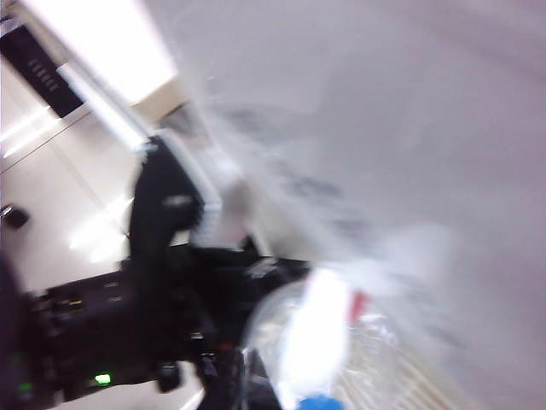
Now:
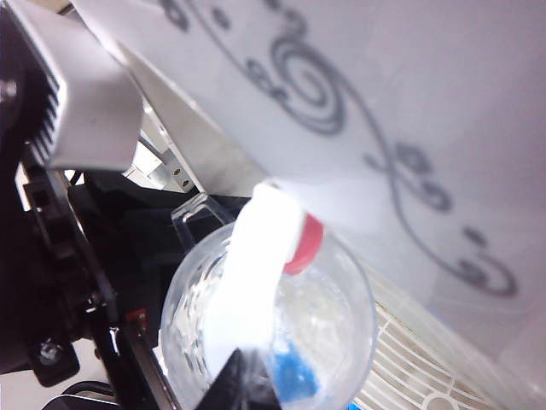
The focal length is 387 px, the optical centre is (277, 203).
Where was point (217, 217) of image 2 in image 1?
[283, 276]
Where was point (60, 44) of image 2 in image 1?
[213, 177]
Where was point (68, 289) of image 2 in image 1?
[182, 324]
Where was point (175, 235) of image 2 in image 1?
[251, 289]
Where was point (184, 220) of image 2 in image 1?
[258, 278]
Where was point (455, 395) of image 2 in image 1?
out of view
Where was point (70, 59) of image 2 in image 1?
[217, 186]
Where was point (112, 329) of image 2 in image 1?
[206, 356]
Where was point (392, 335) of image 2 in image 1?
[421, 391]
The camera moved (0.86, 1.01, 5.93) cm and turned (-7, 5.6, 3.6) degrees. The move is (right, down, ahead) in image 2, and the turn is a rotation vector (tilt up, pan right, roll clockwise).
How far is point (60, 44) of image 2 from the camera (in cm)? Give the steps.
Same point in image 1: (213, 177)
Lens distortion: small
With the camera's turn undone = (213, 177) rotated by (7, -5.6, -3.6) degrees = (169, 133)
Disparity in x = 169 - 60 = 109 px
Pixels from centre = 169 - 277 = -108 px
Depth = (focal length * move right - pixels from centre * move ahead) / disparity = (387 * 0.86 - (-108) * 5.93) / 109 = (332.82 - (-640.44)) / 109 = 973.26 / 109 = 8.9 cm
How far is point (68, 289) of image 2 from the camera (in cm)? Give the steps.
Same point in image 1: (182, 324)
Lens distortion: small
With the camera's turn undone = (182, 324) rotated by (7, -5.6, -3.6) degrees = (151, 283)
Disparity in x = 151 - 68 = 83 px
Pixels from centre = 151 - 277 = -126 px
Depth = (focal length * move right - pixels from centre * move ahead) / disparity = (387 * 0.86 - (-126) * 5.93) / 83 = (332.82 - (-747.18)) / 83 = 1080 / 83 = 13.0 cm
